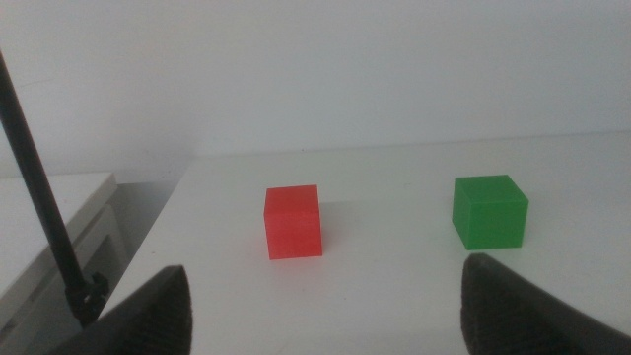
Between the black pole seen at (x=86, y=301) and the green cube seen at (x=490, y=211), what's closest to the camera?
The green cube.

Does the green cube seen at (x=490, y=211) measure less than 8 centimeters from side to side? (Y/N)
Y.

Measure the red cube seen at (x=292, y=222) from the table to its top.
4.8 centimeters.

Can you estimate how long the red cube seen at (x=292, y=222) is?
6.8 centimeters.

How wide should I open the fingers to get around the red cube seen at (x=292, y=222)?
4.7 centimeters.

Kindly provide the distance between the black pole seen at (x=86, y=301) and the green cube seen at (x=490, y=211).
39.7 centimeters.

